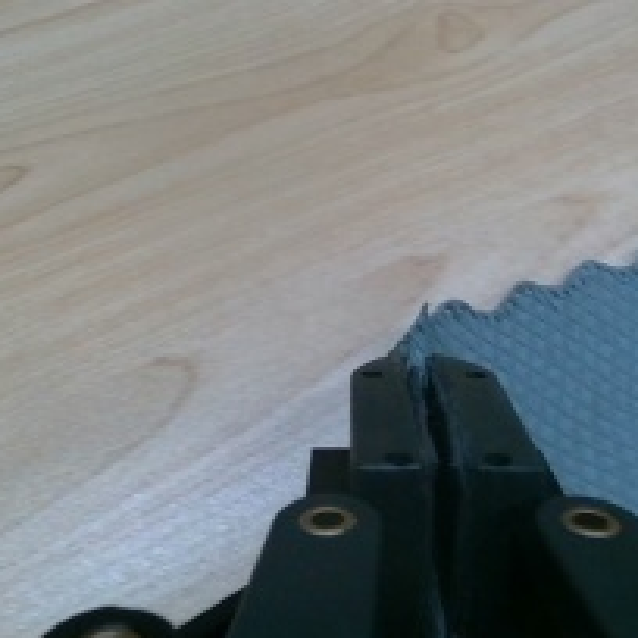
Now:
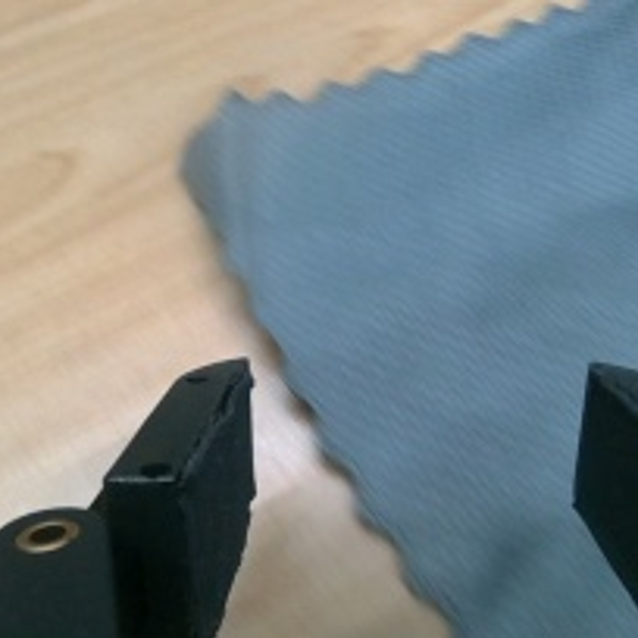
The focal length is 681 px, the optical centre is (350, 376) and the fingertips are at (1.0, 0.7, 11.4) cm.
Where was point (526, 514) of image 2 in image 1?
out of view
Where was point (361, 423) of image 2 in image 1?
out of view
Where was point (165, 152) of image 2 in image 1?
[308, 367]
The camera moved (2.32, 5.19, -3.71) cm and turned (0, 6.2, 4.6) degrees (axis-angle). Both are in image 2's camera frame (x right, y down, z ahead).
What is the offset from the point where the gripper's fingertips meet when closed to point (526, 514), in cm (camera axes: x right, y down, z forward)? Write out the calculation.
In image 1: out of view, so can't triangulate
Depth: about 12.0 cm
Right of the camera = (x - centre x) * depth / focal length = (526 - 350) * 12.0 / 681 = 3.1 cm
Down from the camera = (y - centre y) * depth / focal length = (514 - 376) * 12.0 / 681 = 2.4 cm
Offset = (right, down, depth) - fingertips = (3.1, 2.4, 12.0) - (1.0, 0.7, 11.4) = (2.1, 1.7, 0.6) cm
If I closed now, would that point be between the fingertips? no
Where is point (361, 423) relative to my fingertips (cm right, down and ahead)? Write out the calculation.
In image 1: out of view, so can't triangulate
Depth: about 12.7 cm
Right of the camera = (x - centre x) * depth / focal length = (361 - 350) * 12.7 / 681 = 0.2 cm
Down from the camera = (y - centre y) * depth / focal length = (423 - 376) * 12.7 / 681 = 0.9 cm
Offset = (right, down, depth) - fingertips = (0.2, 0.9, 12.7) - (1.0, 0.7, 11.4) = (-0.8, 0.2, 1.3) cm
If I closed now, would that point be between the fingertips? maybe
